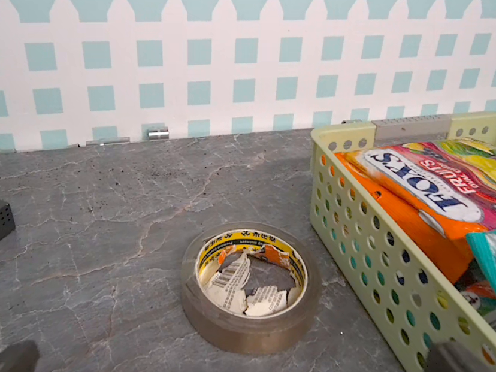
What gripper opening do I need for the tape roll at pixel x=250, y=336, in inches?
About 4 inches.
